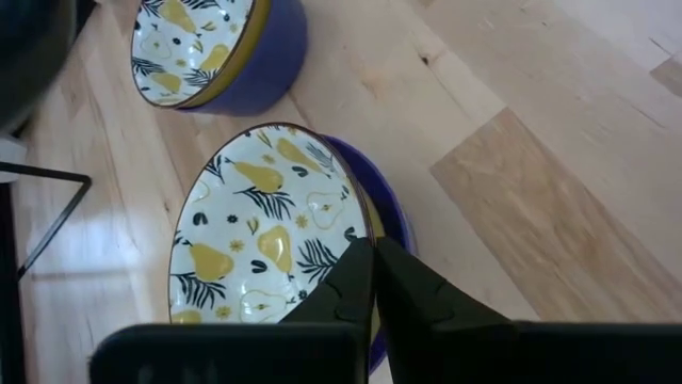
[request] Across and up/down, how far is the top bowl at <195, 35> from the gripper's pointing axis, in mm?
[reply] Left 121 mm, up 80 mm.
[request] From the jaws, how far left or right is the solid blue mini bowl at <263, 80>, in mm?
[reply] Left 59 mm.
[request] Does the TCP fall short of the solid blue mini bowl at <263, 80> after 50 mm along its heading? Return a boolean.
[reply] True
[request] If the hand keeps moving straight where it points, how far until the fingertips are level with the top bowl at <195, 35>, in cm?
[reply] 18 cm.
